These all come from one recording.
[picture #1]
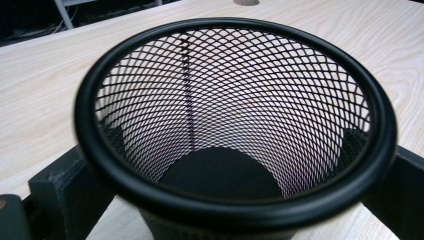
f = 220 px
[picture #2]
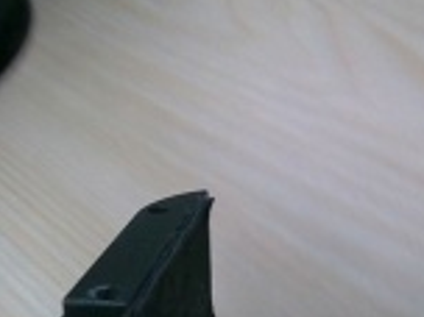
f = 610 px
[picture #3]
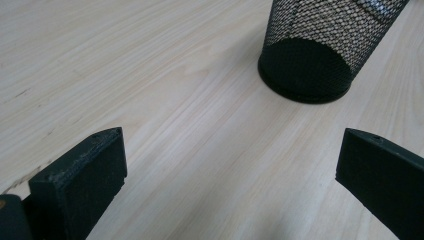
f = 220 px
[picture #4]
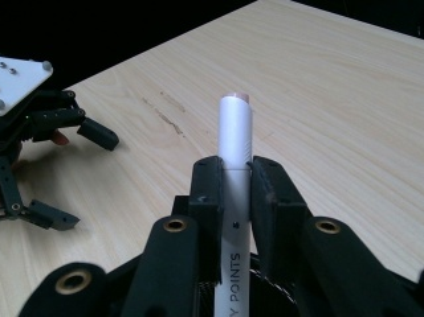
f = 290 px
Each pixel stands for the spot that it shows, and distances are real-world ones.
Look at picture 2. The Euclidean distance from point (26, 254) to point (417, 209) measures 9.5 cm.
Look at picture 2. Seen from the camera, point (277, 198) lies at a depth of 15.1 cm.
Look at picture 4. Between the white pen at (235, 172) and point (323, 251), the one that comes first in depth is point (323, 251).
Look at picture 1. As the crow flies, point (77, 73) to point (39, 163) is 11.8 cm.
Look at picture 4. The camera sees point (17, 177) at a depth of 30.6 cm.
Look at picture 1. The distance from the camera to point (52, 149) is 16.8 cm.
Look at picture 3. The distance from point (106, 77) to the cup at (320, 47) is 17.9 cm.
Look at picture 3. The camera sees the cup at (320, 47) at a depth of 14.7 cm.
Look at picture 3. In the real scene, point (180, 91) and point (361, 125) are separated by 14.8 cm, point to point.
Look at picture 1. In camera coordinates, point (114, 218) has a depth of 13.3 cm.
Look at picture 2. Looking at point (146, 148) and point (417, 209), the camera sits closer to point (417, 209).
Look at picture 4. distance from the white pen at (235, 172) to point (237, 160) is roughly 0.5 cm
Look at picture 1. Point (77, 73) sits 24.0 cm from the camera.
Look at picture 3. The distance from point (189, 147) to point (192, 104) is 4.0 cm.
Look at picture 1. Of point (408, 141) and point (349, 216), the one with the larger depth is point (408, 141).
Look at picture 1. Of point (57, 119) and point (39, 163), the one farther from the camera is point (57, 119).
